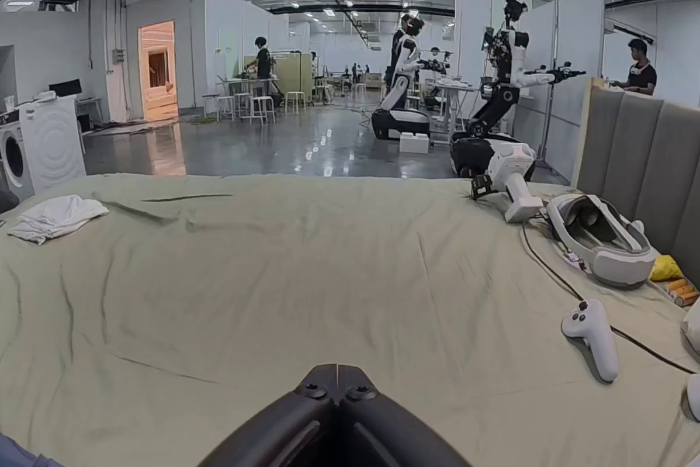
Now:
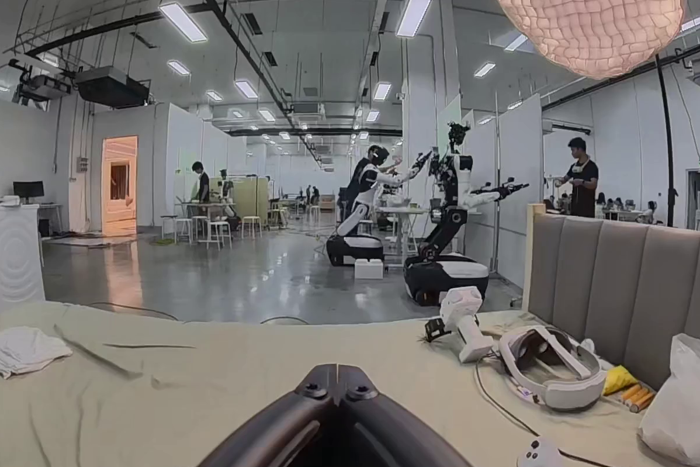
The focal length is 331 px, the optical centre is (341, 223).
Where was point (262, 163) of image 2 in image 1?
[306, 41]
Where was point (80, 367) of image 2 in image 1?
[115, 223]
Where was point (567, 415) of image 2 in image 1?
[613, 289]
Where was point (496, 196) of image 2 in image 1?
[551, 78]
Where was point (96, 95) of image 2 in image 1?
out of view
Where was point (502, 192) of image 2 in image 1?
[558, 75]
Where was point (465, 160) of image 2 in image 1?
[521, 36]
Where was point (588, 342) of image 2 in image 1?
[638, 224]
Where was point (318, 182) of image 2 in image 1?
[364, 61]
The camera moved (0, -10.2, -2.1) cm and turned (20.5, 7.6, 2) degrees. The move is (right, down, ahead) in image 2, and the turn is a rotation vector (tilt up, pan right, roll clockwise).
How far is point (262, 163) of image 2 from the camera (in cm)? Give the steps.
Match in image 1: (306, 41)
Lens distortion: too large to triangulate
Estimated depth: about 718.7 cm
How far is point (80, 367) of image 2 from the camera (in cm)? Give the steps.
Match in image 1: (115, 223)
Lens distortion: too large to triangulate
Estimated depth: about 58.8 cm
